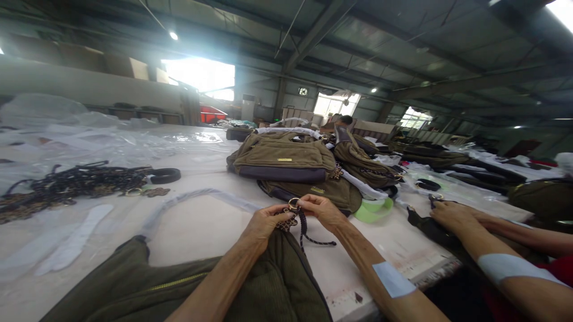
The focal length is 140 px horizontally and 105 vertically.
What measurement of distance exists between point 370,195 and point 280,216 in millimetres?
333

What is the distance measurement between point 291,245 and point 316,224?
0.436 ft

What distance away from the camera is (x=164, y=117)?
2.011 m

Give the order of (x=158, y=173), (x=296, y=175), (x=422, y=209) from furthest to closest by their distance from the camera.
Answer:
(x=422, y=209) > (x=158, y=173) > (x=296, y=175)

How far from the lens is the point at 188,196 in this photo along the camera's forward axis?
417 millimetres

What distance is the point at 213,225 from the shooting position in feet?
1.096

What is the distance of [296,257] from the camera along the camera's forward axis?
0.249m

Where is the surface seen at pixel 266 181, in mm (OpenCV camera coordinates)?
(-64, 89, 424)

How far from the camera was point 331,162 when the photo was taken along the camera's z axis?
435 millimetres

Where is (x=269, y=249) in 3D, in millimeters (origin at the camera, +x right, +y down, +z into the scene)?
(-36, 231, 270)

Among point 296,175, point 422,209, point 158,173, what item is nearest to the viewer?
point 296,175

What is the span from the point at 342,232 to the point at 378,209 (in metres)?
0.290

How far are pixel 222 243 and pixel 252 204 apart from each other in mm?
125

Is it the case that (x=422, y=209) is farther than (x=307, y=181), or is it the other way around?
(x=422, y=209)

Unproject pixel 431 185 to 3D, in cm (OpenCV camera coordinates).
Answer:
(79.3, 18.4, 76.7)

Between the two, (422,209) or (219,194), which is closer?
(219,194)

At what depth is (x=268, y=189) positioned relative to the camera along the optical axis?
41.6cm

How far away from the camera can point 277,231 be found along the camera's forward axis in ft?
1.011

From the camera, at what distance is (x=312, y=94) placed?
6.865 metres

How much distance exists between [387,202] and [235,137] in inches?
43.86

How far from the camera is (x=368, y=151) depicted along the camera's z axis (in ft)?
4.222

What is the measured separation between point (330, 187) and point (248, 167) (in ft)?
0.896
